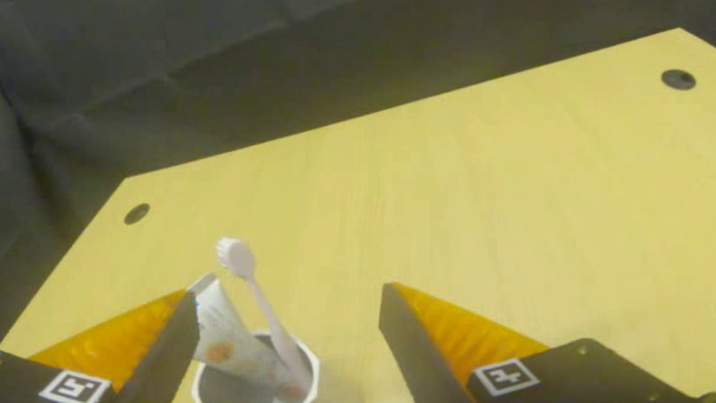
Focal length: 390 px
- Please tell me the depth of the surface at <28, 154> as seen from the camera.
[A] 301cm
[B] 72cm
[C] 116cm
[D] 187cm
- [B]
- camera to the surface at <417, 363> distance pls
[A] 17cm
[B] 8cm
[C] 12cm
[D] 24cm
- [C]
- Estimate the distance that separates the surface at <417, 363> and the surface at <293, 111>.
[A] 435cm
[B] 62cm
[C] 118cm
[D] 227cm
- [B]
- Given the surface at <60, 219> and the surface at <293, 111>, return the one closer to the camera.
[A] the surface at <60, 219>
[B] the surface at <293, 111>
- [B]
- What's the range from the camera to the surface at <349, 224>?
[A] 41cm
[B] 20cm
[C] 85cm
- [A]
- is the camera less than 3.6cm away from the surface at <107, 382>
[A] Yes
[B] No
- [B]
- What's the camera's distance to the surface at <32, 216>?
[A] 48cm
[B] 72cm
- [B]
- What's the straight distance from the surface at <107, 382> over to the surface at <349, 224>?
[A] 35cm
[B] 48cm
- [A]
